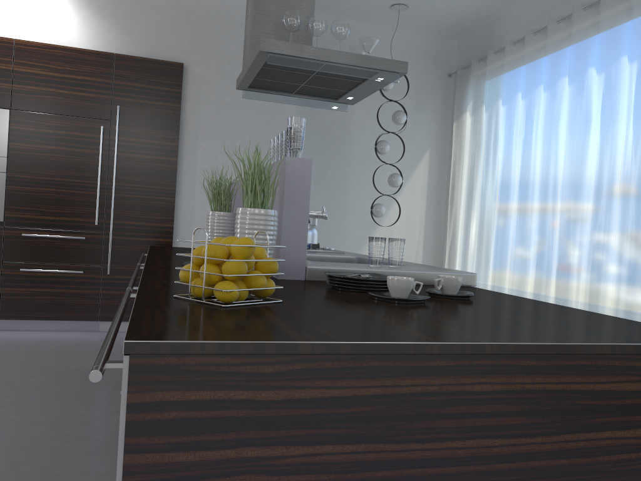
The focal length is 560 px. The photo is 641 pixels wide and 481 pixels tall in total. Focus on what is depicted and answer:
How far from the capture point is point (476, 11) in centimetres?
597

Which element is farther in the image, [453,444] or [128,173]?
[128,173]

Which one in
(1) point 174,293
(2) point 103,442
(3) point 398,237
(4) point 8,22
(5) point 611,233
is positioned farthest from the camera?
(3) point 398,237

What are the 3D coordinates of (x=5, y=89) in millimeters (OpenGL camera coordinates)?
(-2673, 1277, -4708)

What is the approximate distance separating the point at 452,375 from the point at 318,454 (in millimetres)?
278

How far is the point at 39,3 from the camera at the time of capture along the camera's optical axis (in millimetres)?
4812

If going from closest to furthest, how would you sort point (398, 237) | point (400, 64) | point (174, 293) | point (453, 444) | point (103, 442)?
point (453, 444) → point (174, 293) → point (103, 442) → point (400, 64) → point (398, 237)

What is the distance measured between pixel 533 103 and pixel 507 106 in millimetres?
364

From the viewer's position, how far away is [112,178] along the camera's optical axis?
4975 mm

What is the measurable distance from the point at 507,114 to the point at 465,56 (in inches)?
56.0

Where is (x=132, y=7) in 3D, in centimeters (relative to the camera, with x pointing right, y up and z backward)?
(-170, 211, -503)

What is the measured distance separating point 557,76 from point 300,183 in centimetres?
393

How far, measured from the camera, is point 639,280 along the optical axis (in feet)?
13.4

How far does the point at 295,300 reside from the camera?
1.45 metres

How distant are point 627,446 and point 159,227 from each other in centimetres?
453

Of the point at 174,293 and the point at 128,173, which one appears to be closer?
the point at 174,293

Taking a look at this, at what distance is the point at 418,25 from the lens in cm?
646

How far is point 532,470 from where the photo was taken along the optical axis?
3.48ft

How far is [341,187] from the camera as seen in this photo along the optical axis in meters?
6.56

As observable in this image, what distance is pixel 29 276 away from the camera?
481 cm

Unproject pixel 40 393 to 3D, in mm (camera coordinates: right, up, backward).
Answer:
(-1619, -881, -3207)

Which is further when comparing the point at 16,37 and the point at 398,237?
the point at 398,237

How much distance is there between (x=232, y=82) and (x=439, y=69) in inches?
112
